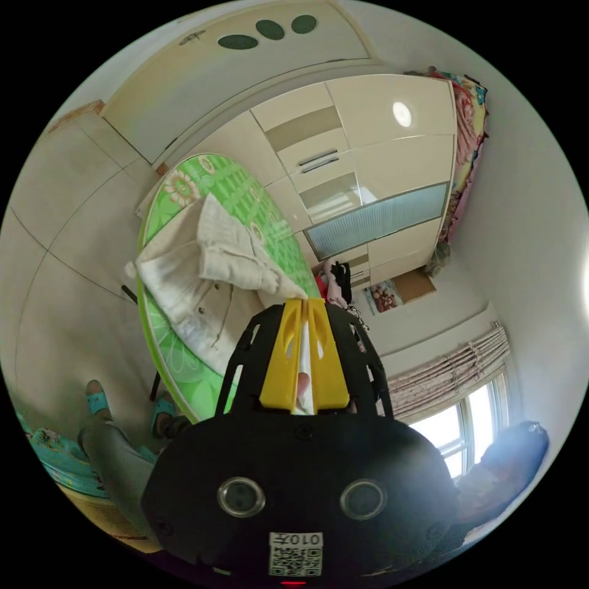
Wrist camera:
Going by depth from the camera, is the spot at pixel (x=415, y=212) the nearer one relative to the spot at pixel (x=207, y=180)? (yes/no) No
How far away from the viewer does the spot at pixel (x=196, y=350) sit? Depth: 0.20 meters.
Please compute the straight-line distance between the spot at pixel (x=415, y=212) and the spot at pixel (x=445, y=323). About 1.88 meters.
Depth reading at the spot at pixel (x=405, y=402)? Looks like 1.84 meters.
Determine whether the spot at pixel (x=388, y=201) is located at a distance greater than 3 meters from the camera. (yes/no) No
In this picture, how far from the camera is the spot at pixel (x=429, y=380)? 1.75 meters or so.
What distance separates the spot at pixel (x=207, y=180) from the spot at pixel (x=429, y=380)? roughly 2.83 meters
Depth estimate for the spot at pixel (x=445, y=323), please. The camera is 2.14 meters from the spot at pixel (x=445, y=323).
